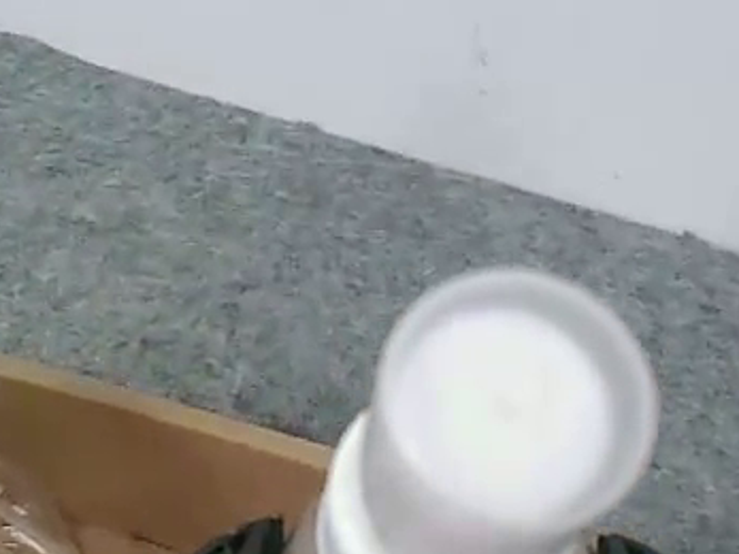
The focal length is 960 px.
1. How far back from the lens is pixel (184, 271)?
28.3 cm
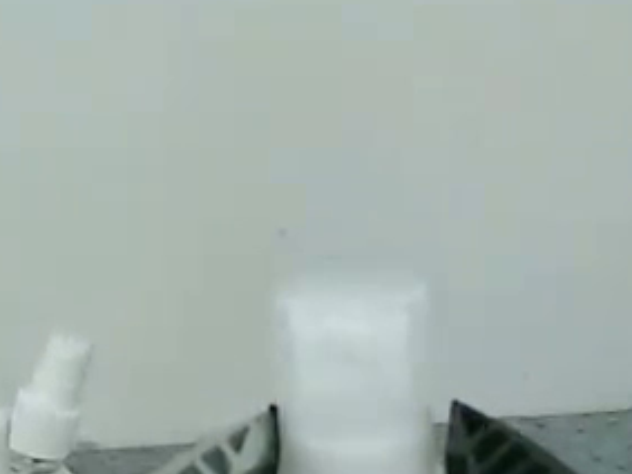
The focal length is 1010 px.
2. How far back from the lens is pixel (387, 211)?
64.2 cm
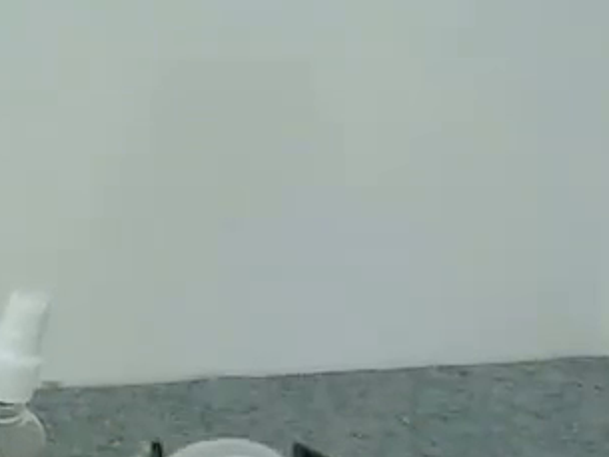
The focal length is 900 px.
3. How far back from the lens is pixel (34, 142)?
50.2 cm
